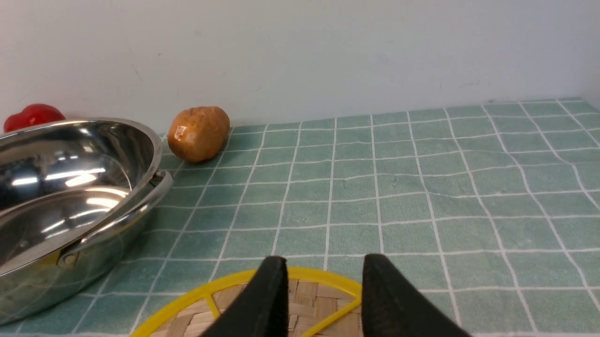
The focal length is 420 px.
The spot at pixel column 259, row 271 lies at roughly 10.4 cm from the camera.
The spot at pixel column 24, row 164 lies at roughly 49.1 cm from the camera.
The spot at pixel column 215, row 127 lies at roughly 52.2 cm from the camera.
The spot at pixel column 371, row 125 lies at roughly 54.4 cm from the camera.
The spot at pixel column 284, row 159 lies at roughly 50.6 cm from the camera.
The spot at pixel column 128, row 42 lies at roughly 53.2 cm from the camera.
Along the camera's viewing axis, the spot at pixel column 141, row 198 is 35.0 cm out.
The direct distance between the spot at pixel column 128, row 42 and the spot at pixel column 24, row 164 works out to 18.8 cm.
